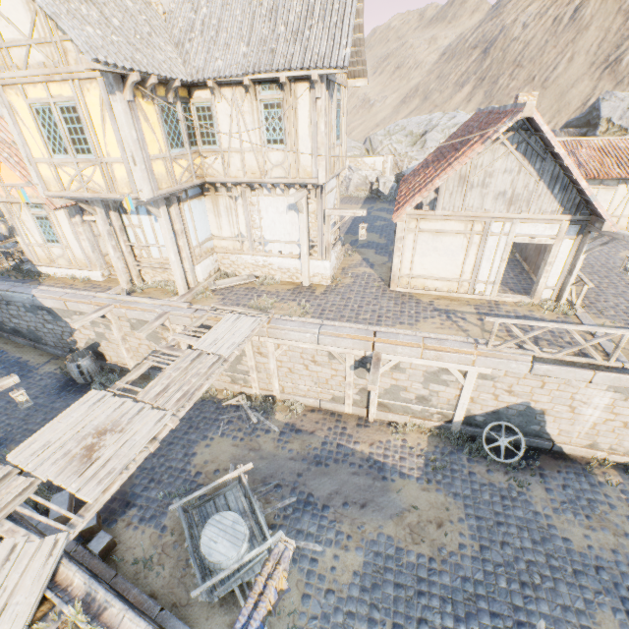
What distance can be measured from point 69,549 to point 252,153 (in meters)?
12.3

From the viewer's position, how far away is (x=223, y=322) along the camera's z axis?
10344 millimetres

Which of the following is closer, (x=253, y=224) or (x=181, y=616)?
(x=181, y=616)

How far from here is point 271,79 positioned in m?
9.48

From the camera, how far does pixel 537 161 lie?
9125mm

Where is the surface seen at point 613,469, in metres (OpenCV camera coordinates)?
(8.93, 4.62, 9.38)

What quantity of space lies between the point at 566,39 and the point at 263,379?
6498 cm

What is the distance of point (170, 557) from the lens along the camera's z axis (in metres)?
7.78

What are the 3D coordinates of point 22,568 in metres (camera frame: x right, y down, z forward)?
(-4.37, 3.79, 4.70)

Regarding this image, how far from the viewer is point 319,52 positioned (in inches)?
345

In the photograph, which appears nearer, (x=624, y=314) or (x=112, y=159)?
(x=112, y=159)

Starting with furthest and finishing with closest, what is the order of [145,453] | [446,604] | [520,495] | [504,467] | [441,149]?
[441,149] > [504,467] > [520,495] > [446,604] > [145,453]

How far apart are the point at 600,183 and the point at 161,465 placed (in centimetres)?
2368

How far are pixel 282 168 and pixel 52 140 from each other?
21.8ft

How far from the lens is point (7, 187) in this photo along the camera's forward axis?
496 inches

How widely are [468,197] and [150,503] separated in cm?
1326

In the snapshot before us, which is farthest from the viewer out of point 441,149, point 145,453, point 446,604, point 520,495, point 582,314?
point 441,149

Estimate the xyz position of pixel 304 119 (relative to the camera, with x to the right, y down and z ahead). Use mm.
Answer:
(-323, -6106, 9844)

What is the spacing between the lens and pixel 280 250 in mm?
13047

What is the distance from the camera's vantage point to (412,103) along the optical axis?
65.9 m

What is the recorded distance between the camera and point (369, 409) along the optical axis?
10.8 meters

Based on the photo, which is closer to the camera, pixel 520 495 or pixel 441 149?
pixel 520 495

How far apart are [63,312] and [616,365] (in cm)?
1889
